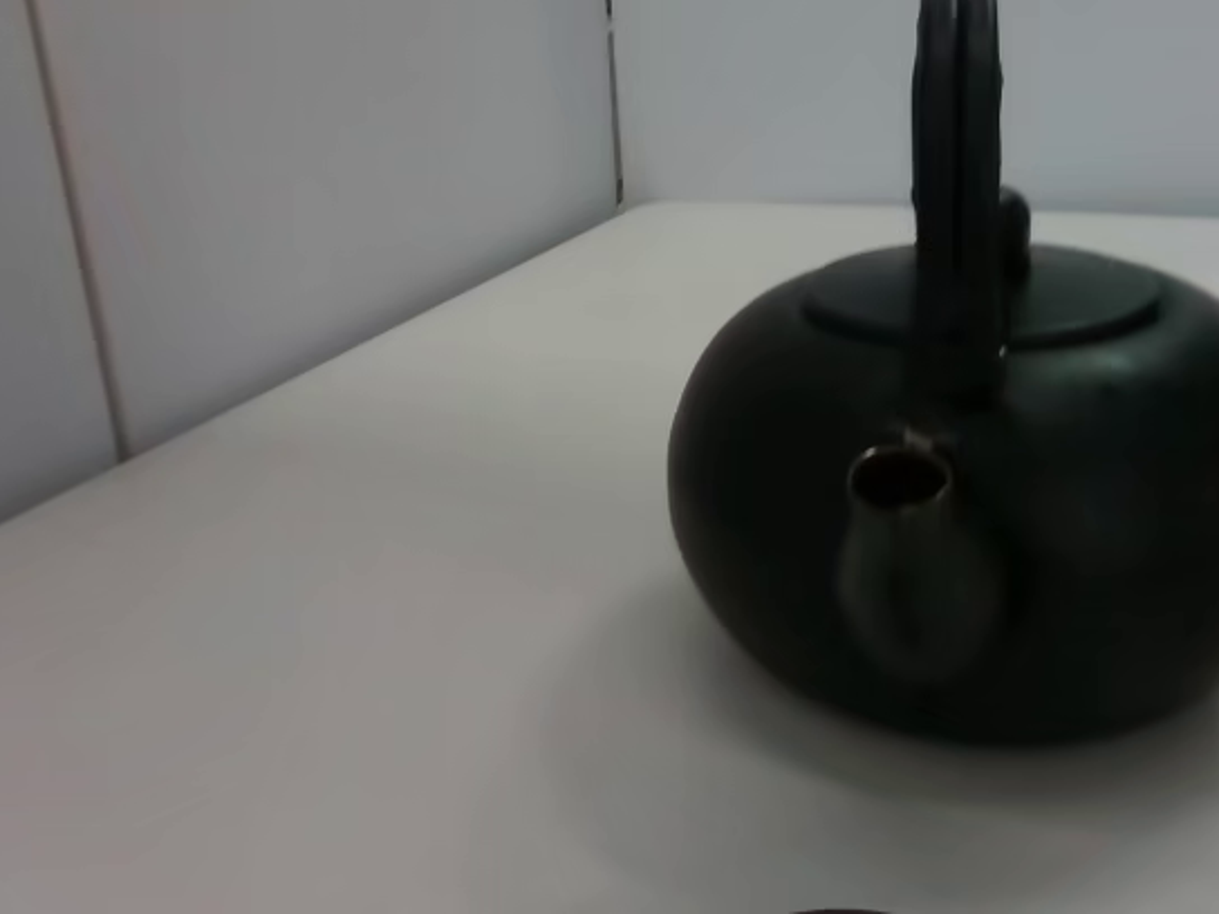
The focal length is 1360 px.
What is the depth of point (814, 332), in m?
0.287
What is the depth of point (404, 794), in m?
0.290
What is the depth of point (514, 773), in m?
0.293
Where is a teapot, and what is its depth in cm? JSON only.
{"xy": [987, 534], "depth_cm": 24.8}
